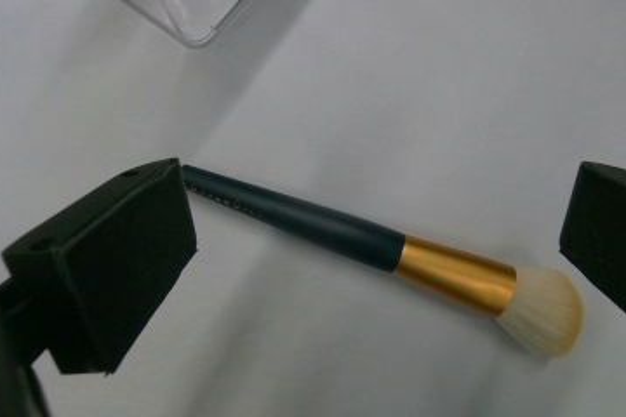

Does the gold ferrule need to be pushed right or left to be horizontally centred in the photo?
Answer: left
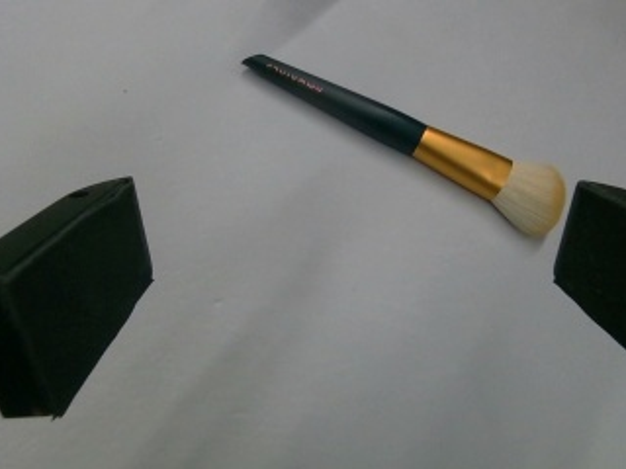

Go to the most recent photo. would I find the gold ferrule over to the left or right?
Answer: right
